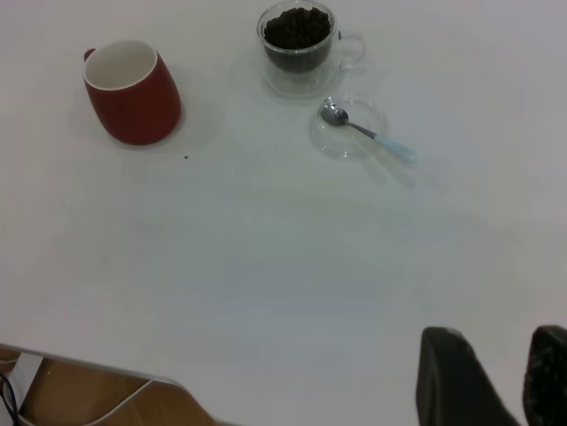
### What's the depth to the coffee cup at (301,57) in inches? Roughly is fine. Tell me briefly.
Roughly 23 in from the viewpoint.

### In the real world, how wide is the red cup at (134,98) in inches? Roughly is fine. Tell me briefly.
3 in, roughly.

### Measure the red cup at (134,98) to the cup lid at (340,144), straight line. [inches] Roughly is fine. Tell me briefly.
Estimated: 9 in.

